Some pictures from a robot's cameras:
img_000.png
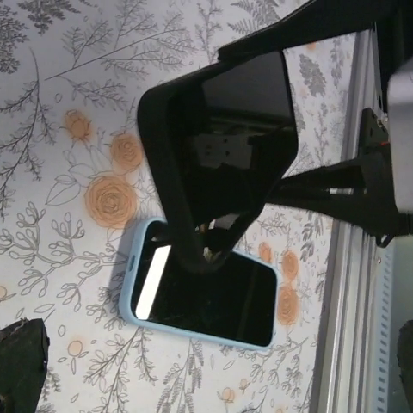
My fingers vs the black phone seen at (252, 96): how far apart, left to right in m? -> 0.016 m to the right
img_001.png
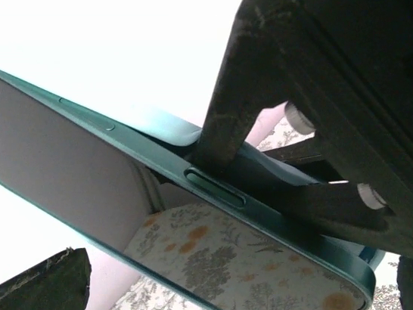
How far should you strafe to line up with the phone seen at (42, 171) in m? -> 0.069 m to the left
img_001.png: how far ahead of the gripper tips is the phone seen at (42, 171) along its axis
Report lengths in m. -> 0.026 m
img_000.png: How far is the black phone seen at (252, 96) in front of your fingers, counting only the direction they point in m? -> 0.128 m
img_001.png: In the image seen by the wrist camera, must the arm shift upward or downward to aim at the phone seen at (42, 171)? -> up
